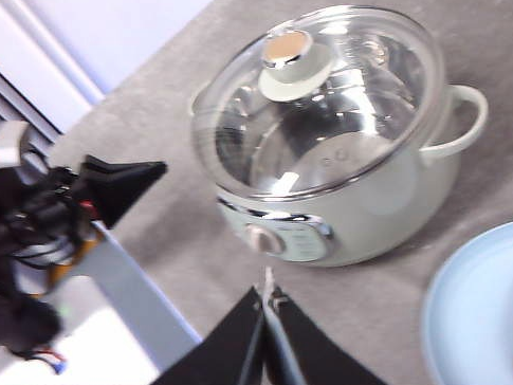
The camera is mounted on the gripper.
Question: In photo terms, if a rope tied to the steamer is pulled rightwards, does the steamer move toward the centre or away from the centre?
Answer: away from the centre

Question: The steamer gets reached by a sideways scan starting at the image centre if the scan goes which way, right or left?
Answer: right

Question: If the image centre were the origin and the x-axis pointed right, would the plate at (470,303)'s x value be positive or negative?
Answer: positive

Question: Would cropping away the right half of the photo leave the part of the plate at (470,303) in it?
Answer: no

